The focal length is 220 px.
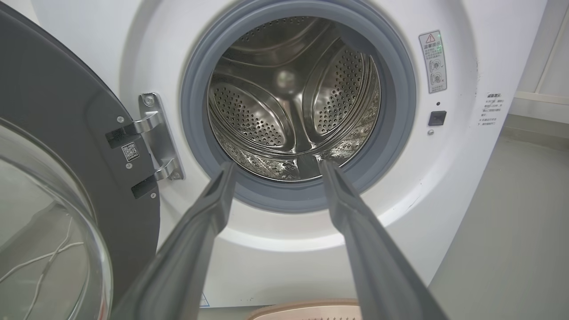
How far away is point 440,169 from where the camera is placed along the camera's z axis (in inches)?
13.68

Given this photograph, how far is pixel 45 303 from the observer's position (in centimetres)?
21.5

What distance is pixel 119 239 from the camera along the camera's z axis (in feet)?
0.869

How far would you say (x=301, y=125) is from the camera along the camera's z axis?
731 millimetres

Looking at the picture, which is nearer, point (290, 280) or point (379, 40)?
point (379, 40)

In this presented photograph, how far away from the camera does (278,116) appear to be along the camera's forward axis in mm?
712

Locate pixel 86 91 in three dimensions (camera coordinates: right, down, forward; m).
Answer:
(-0.200, -0.063, 0.217)

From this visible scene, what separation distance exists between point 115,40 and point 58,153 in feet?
0.463

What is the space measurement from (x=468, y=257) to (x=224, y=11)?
845mm

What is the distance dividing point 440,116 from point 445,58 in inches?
3.19

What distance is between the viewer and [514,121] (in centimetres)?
125.5

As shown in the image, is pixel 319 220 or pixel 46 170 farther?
pixel 319 220

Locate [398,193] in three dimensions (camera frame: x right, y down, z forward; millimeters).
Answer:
(204, 70, 386)

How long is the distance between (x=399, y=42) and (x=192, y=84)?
27.1 cm

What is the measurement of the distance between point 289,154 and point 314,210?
378 millimetres

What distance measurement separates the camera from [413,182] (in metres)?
0.374

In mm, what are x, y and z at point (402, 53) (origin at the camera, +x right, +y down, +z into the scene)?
(153, -128, 276)

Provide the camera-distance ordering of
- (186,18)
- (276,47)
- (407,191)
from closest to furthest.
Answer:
(186,18), (407,191), (276,47)

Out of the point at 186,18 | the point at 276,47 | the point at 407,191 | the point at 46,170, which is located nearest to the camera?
the point at 46,170

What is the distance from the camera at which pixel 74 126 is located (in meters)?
0.211

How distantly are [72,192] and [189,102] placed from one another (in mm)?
165

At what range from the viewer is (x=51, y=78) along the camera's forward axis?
0.625 feet

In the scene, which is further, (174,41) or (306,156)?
(306,156)
